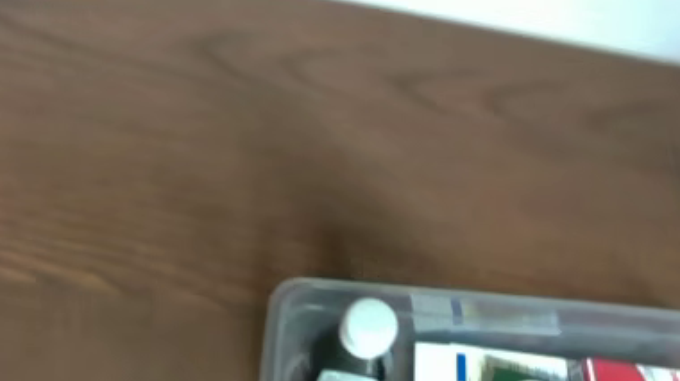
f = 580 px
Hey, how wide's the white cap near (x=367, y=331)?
Just about 30 mm.
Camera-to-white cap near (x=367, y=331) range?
The white cap near (x=367, y=331) sits about 317 mm away.
